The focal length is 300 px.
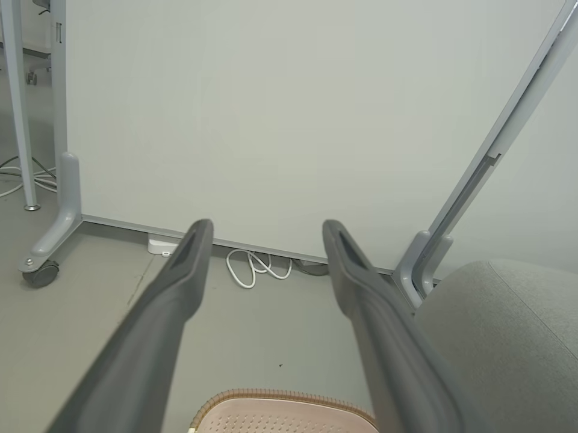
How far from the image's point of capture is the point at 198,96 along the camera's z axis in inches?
23.98

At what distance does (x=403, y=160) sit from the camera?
0.736m

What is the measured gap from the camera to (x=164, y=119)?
62.6cm

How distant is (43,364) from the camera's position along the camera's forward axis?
1.613ft

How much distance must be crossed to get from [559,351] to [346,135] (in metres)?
0.531

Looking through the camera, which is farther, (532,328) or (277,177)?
(277,177)

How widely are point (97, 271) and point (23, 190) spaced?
0.446 meters

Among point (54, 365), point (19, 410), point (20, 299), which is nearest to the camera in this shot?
point (19, 410)

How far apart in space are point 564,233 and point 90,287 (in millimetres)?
1339

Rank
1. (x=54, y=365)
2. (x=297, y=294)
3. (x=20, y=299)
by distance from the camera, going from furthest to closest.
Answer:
1. (x=297, y=294)
2. (x=20, y=299)
3. (x=54, y=365)

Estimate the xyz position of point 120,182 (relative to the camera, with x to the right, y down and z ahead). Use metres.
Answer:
(-0.411, -0.083, 0.694)

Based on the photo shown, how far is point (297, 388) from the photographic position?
23.74 inches

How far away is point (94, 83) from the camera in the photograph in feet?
1.882

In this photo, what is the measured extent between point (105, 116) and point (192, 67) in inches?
8.83

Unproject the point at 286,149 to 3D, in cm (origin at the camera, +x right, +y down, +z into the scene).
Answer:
(-0.6, -15.9, 69.0)

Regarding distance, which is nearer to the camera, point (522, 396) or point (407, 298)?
point (522, 396)

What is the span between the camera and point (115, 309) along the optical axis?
0.624m

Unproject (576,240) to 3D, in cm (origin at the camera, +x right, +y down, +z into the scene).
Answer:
(91.5, 7.8, 93.2)

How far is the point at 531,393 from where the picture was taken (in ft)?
1.371

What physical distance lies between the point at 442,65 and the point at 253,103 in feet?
1.367

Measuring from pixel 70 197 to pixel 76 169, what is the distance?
7.4cm

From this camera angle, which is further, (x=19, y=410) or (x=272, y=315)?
(x=272, y=315)

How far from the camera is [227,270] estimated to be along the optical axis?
827 mm
